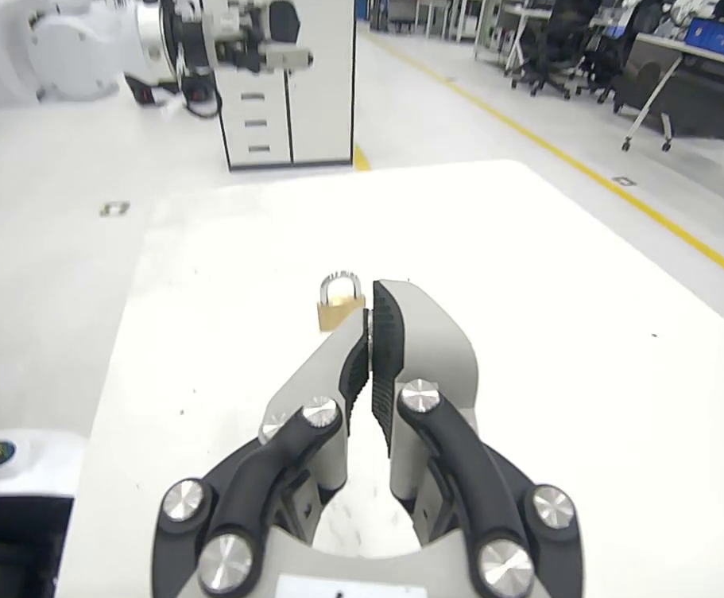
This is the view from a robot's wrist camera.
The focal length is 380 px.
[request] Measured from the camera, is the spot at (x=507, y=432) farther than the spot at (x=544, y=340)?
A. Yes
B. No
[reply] B
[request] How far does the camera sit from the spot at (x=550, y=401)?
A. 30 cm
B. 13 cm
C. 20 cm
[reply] A
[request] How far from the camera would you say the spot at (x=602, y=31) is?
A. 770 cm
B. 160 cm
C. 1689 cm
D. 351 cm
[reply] D
